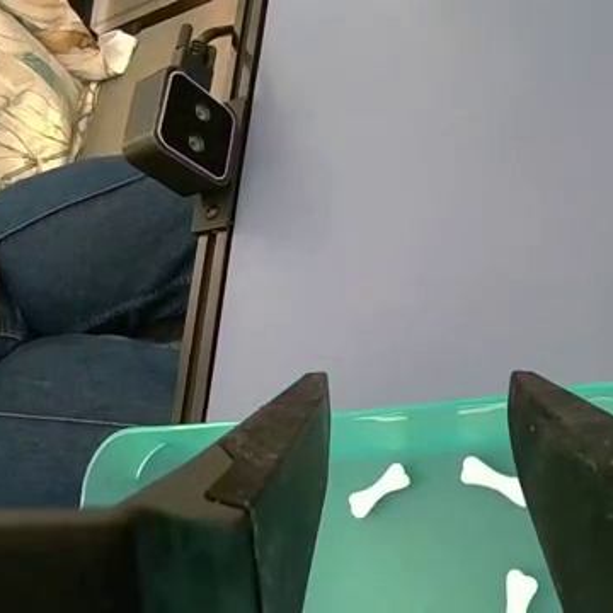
**Question:** Fingertips to the white bone at [394, 479]: how far? Tell me briefly.
**Answer:** Distance is 11 centimeters.

**Question:** Distance between end-effector fingertips and the teal container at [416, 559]? Tell me briefly.
**Answer:** 11 centimeters away.

